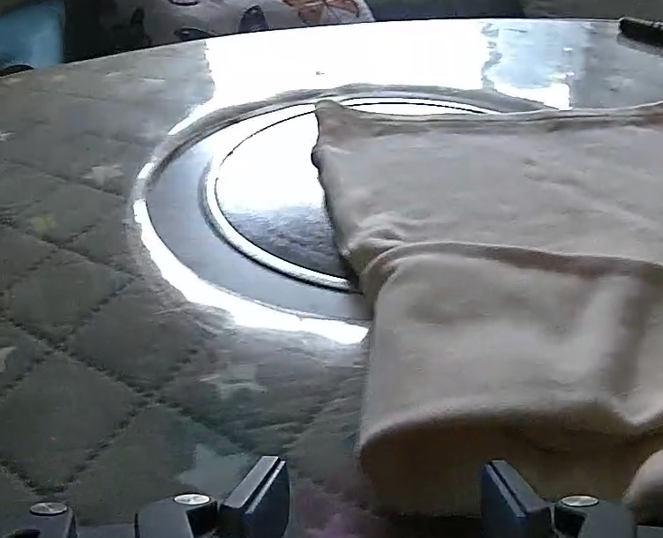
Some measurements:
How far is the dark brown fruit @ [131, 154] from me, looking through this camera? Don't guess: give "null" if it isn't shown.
null
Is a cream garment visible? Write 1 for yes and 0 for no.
1
